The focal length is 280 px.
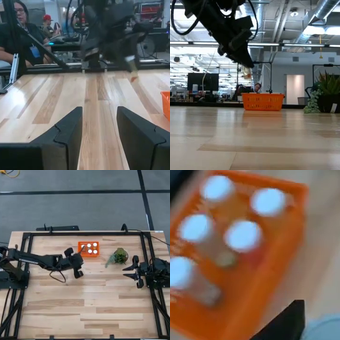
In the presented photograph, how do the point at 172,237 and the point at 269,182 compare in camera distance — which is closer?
the point at 269,182

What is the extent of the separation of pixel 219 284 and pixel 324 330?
22.0 cm

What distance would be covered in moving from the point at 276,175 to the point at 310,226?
9.0 cm

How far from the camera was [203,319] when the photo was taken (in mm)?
273

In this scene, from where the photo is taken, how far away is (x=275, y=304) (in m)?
0.26

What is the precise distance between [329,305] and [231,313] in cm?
9.1

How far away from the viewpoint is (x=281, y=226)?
0.24 meters

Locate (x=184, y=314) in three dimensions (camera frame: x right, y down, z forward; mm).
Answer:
(-63, 55, 270)

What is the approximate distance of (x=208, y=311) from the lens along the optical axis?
27.6 cm

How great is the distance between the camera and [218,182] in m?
0.27

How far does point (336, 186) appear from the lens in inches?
11.72

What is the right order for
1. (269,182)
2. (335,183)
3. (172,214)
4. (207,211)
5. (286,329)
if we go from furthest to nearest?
(172,214), (335,183), (207,211), (269,182), (286,329)

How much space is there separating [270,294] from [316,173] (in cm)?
15.4

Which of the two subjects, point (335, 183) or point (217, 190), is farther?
point (335, 183)

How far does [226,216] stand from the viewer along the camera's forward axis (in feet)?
0.93

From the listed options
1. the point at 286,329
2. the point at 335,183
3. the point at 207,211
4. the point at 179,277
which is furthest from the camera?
the point at 335,183

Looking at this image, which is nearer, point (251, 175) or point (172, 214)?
point (251, 175)

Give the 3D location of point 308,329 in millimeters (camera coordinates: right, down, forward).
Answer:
(15, 20, 74)

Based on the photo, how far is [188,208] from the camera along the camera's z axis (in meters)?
0.28

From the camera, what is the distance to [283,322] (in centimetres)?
8.3

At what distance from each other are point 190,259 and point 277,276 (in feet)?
0.31

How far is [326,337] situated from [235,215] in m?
0.23

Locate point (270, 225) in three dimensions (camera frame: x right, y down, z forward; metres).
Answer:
(0.015, -0.026, 0.244)
